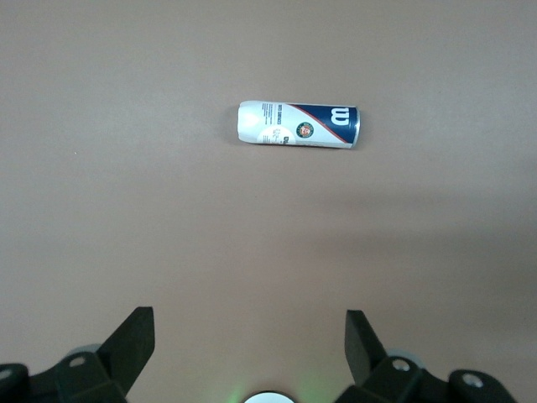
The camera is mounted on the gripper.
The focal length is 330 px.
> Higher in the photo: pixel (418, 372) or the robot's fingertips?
The robot's fingertips.
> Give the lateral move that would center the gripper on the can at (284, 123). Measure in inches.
Right by 1.2 in.
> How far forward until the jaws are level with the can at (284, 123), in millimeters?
413 mm.
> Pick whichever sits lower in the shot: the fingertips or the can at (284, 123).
The fingertips.
